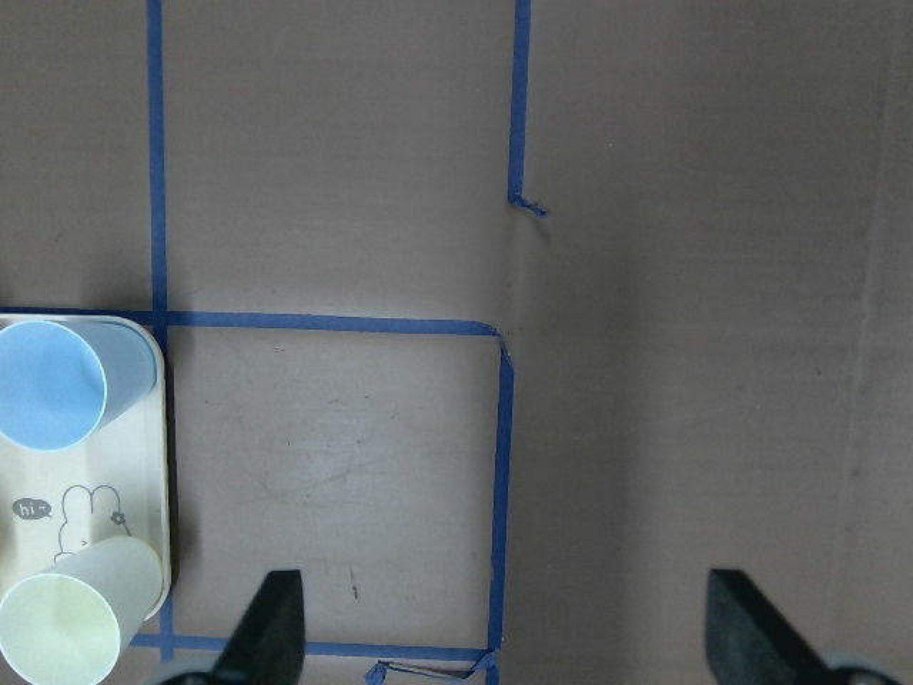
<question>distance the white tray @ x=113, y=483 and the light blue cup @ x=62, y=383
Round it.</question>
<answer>About 0.08 m</answer>
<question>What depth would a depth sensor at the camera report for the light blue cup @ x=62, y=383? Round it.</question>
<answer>About 0.44 m</answer>
